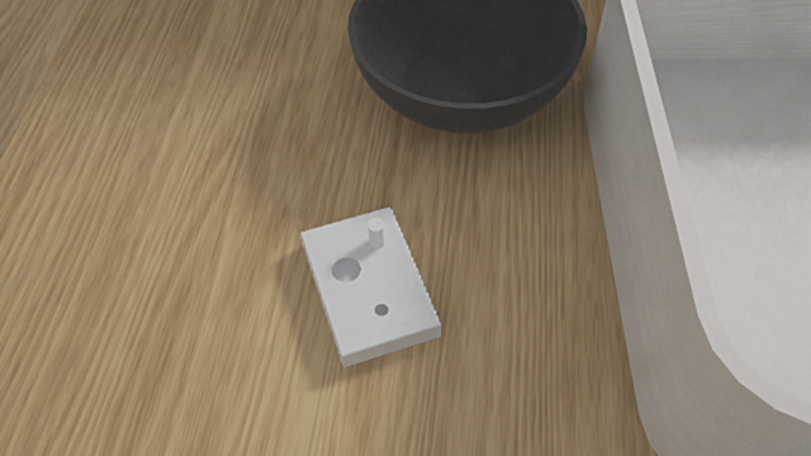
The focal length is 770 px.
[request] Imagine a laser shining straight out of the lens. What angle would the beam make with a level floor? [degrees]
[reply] 55
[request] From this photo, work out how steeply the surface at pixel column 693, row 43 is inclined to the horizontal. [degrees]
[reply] 90
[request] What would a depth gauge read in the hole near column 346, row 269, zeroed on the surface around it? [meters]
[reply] 0.004
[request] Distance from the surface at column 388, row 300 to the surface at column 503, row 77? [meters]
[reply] 0.146
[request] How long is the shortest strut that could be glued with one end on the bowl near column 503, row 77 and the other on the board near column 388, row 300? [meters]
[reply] 0.042
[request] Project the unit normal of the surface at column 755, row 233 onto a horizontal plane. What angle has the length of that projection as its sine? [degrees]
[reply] 0
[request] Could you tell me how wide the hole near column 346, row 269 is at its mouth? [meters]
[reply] 0.012
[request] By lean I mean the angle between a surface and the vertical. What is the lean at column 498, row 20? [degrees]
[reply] 42
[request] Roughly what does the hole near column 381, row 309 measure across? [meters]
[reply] 0.006
